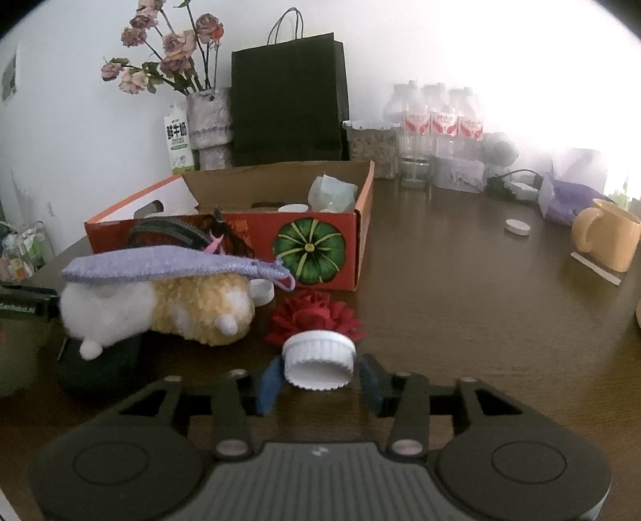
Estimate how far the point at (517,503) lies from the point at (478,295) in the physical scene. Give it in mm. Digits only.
236
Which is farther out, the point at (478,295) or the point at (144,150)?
point at (144,150)
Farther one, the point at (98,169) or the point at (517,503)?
point at (98,169)
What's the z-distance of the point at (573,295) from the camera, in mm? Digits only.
229
